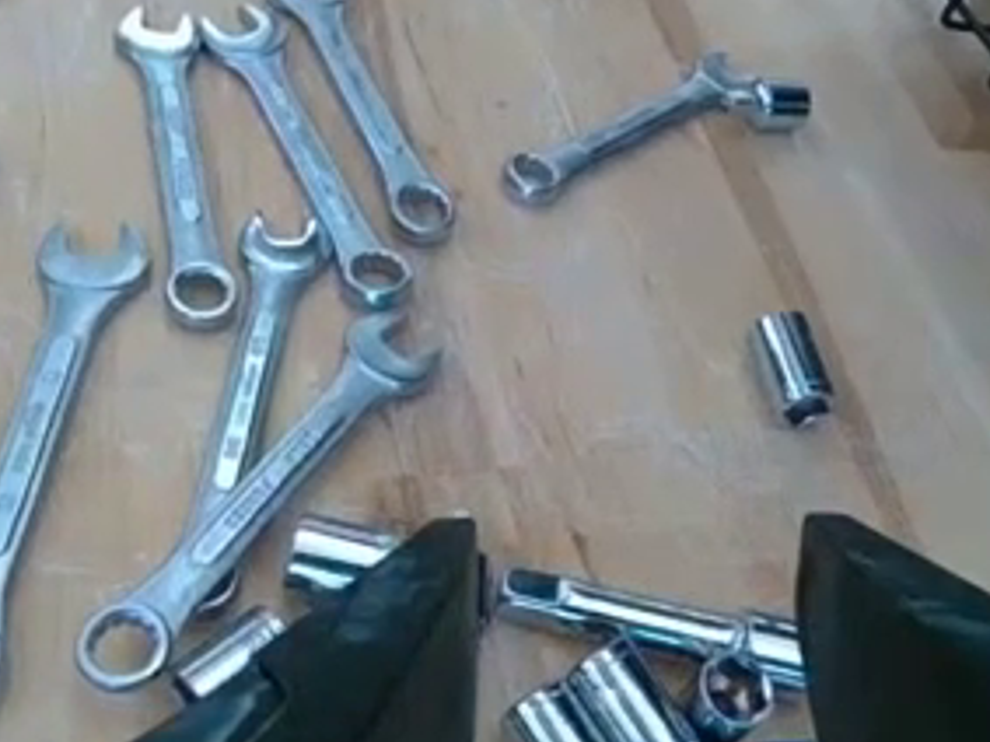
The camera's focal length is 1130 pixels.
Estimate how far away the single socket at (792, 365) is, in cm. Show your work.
True size ≈ 2.9 cm
Edges: (775, 314), (811, 420)
Apparent size = √((811 - 775)² + (420 - 314)²) = 112 px
Distance = focal length · true size / apparent size = 1130 · 2.9 / 112 = 29.3 cm
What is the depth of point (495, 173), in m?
0.32
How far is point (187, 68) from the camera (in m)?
0.31
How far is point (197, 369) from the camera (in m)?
0.25
